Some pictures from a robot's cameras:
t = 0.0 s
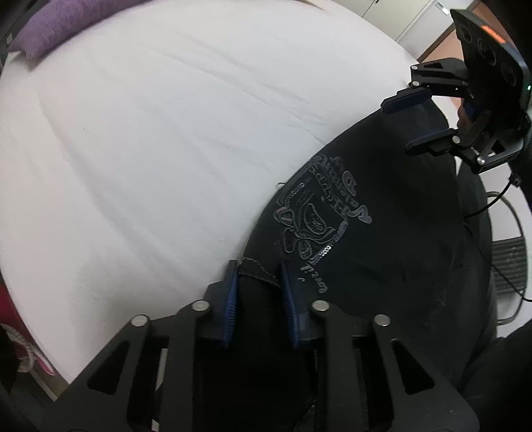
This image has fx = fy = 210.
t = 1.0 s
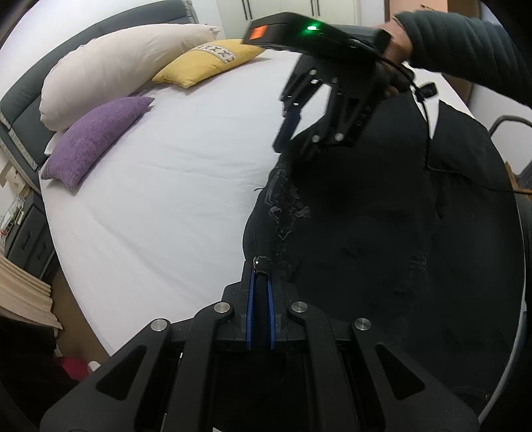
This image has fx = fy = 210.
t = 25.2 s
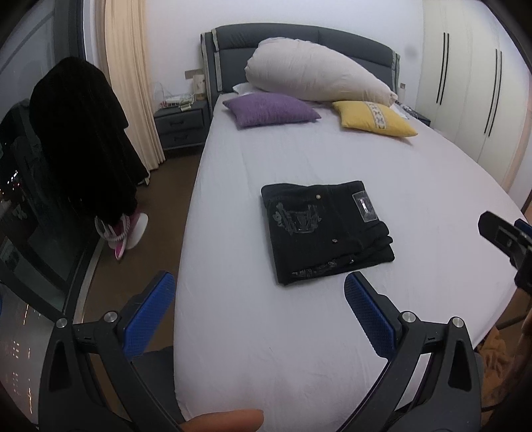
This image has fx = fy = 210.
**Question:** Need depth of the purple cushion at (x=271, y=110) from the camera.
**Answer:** 33.2 inches

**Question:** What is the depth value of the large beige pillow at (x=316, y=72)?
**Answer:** 38.5 inches

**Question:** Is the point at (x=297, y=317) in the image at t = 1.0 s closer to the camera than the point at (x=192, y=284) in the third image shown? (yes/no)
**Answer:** Yes

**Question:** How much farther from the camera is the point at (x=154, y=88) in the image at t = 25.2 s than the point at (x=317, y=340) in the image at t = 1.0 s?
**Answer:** 56.3 inches

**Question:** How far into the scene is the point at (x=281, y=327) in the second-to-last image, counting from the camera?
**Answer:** 2.8 inches

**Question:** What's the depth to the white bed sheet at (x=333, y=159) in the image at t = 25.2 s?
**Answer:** 24.7 inches

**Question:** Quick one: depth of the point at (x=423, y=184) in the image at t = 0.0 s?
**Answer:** 7.3 inches

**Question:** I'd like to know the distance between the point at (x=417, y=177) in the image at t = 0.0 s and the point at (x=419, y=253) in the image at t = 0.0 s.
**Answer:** 3.5 inches

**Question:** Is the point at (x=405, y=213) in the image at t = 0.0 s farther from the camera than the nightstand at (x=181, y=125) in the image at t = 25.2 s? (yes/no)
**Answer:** No

